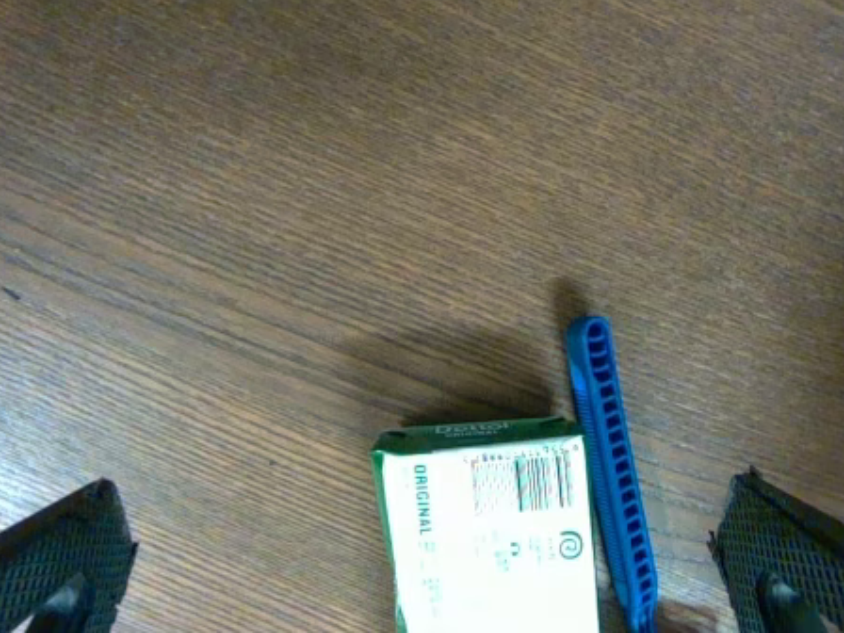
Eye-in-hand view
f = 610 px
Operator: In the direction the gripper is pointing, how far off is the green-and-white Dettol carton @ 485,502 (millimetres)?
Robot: That'd be 45 millimetres.
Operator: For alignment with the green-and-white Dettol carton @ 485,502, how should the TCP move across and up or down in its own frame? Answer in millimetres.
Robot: It's 15 millimetres to the right and 43 millimetres down in the gripper's frame.
